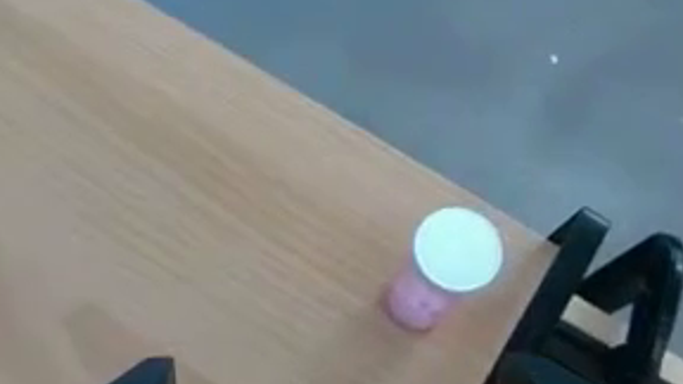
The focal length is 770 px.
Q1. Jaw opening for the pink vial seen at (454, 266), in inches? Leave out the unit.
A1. 0.8

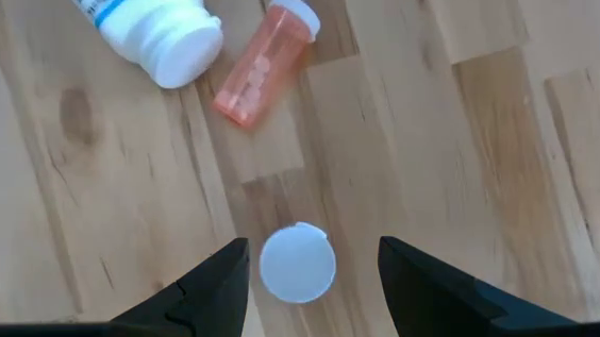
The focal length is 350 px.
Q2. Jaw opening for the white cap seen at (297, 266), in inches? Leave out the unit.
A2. 1.0

